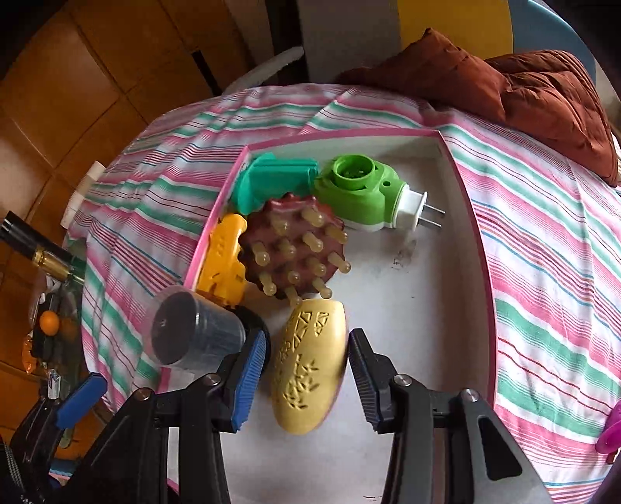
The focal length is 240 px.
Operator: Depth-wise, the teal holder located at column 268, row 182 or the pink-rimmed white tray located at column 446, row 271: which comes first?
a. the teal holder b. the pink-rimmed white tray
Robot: b.
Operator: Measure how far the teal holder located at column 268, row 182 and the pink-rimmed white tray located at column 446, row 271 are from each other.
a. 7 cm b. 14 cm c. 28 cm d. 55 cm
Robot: b.
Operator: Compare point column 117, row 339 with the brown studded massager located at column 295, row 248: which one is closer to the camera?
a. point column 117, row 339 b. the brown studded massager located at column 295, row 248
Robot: b.
